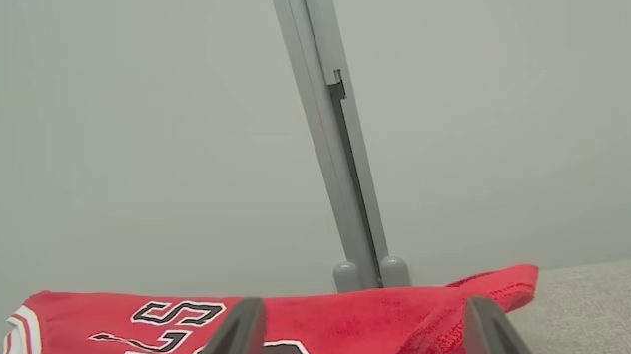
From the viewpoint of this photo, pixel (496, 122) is 0.60 m away.
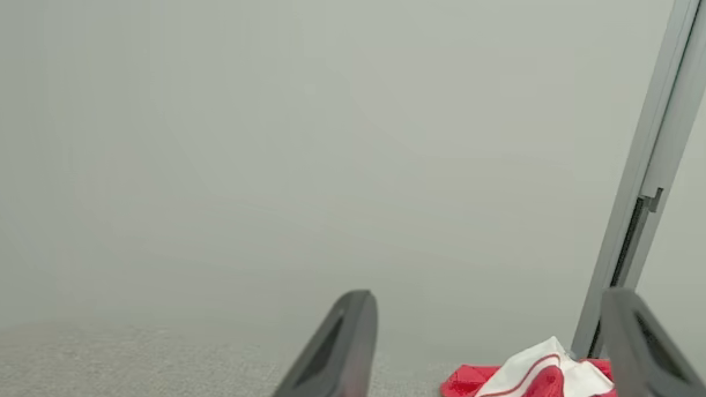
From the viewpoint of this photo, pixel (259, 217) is 0.78 m away.
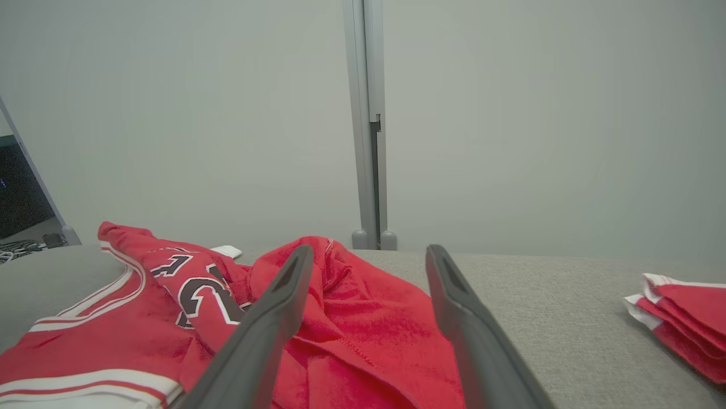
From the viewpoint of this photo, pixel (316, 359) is 0.17 m away.
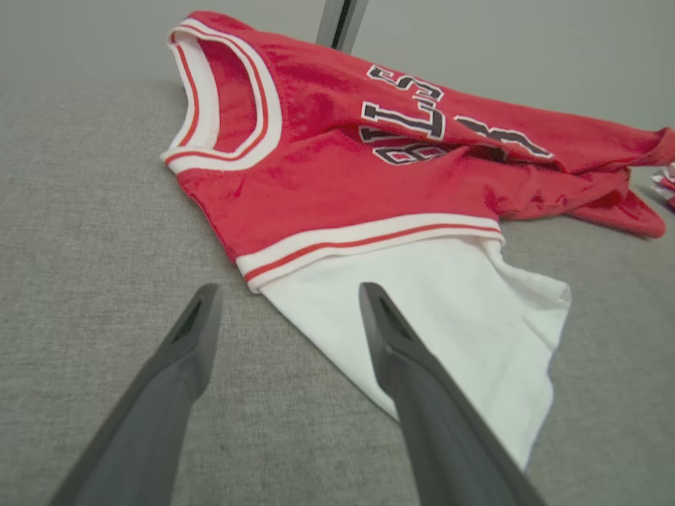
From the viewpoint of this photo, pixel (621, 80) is 0.76 m away.
